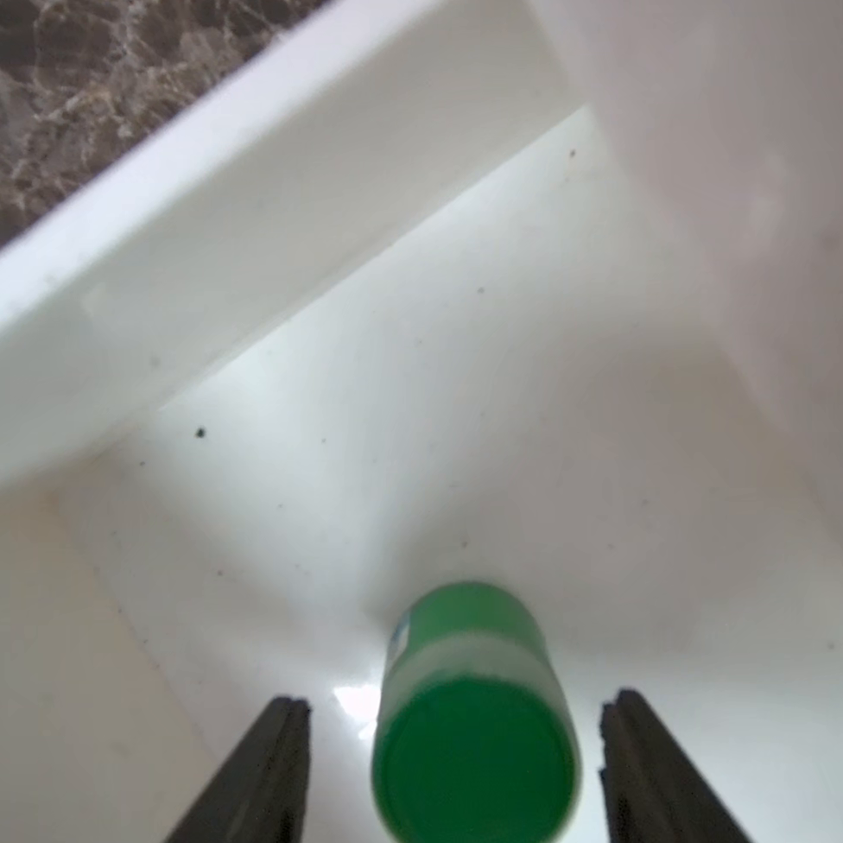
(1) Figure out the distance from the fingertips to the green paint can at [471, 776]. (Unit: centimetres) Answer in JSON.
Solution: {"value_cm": 1.1}
